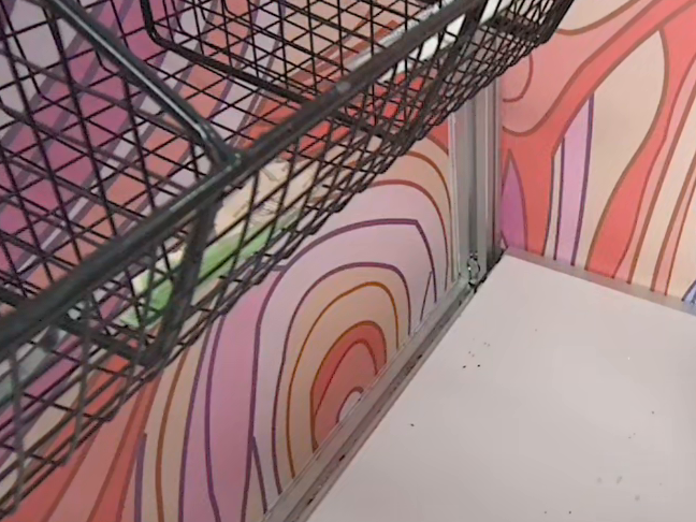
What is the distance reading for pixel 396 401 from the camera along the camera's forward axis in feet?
1.777

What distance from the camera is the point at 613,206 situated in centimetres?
60.0

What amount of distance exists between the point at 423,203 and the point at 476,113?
0.272 feet

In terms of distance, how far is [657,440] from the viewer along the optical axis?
0.474 metres

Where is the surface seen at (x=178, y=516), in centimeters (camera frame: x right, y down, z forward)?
(-8.7, 13.5, 44.8)

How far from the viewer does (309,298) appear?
510mm

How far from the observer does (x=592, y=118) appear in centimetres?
57.4

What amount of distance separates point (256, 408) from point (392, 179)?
184mm

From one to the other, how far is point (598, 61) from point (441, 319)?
245mm

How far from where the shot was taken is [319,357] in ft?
1.762

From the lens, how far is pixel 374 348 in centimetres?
59.8

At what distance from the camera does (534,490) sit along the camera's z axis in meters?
0.459

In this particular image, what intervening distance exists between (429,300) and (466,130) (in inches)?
5.71

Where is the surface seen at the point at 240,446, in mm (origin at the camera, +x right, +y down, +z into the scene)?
(-60, 107, 479)

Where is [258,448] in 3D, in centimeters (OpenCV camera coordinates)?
(-5.1, 11.3, 49.6)

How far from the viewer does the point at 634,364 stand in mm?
534
